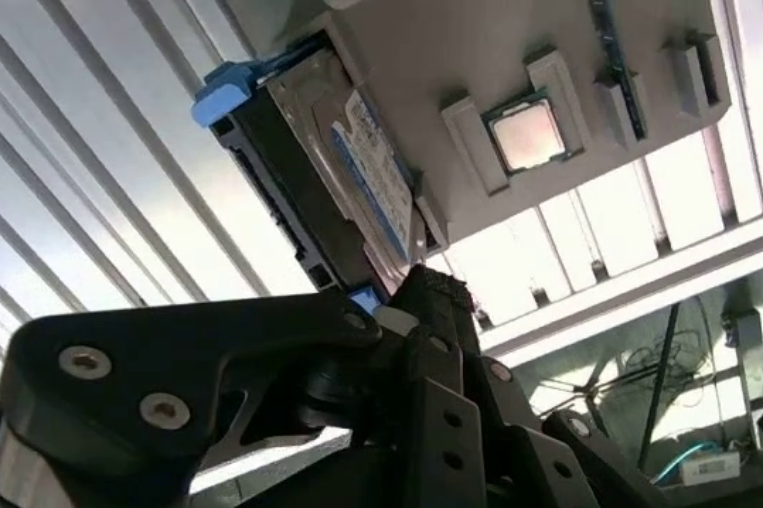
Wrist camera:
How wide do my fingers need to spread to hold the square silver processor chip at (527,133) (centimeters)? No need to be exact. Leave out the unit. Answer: 3
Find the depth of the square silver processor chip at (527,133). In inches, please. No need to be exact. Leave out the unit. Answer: 12
